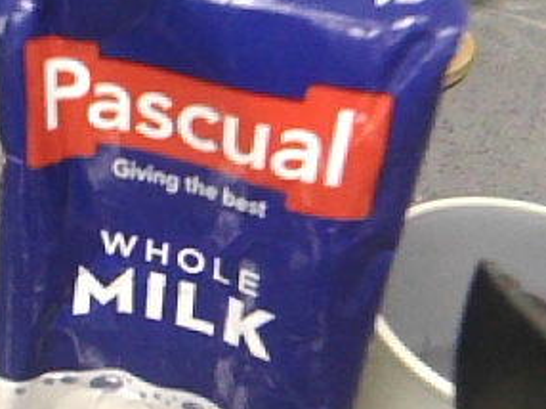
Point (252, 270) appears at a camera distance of 14.8 centimeters.
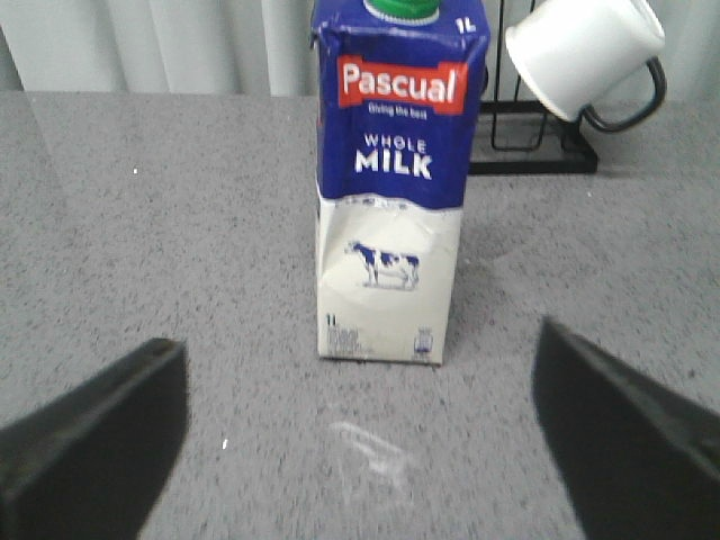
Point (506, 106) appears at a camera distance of 59.0 centimeters.
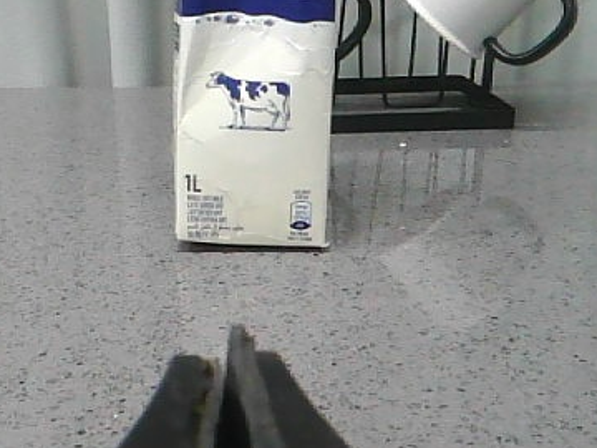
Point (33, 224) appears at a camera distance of 43.4 centimeters.
